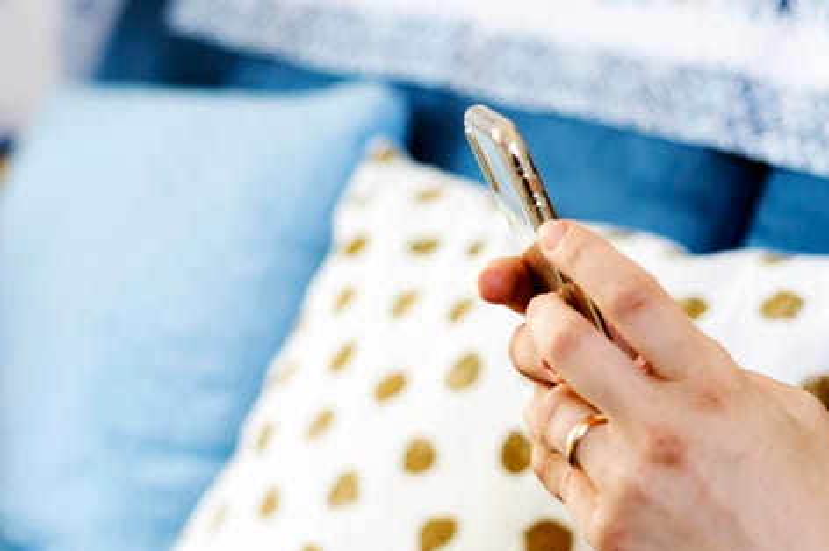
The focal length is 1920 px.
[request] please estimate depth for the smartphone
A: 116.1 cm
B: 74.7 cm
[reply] B
